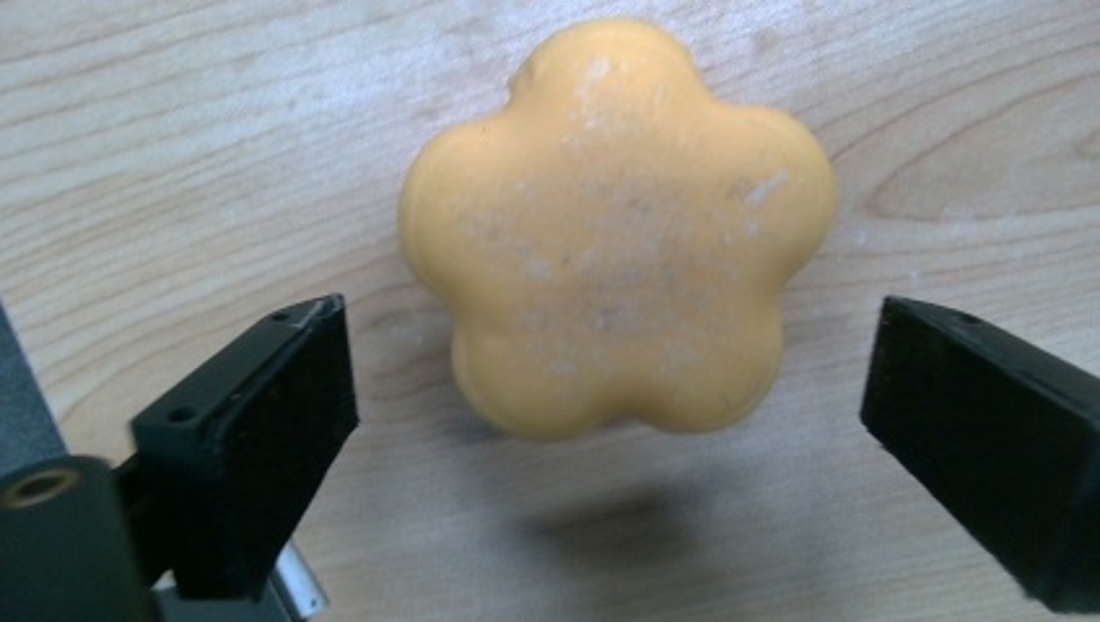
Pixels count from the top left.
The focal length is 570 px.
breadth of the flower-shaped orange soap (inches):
2.3
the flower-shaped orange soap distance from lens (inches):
3.0
